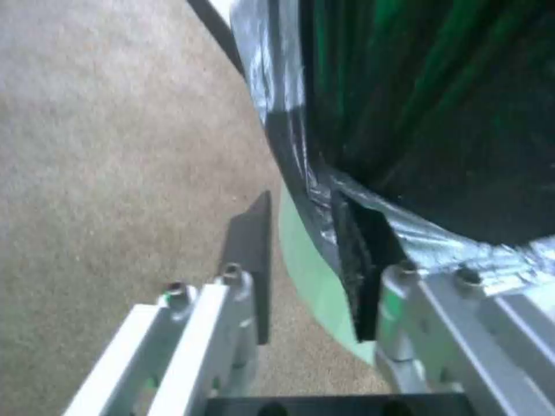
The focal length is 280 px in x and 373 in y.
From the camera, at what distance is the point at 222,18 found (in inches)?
31.57

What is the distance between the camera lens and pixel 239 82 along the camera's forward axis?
72.7 centimetres

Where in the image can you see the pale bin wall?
(310, 277)

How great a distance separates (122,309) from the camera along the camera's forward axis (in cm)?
34.1
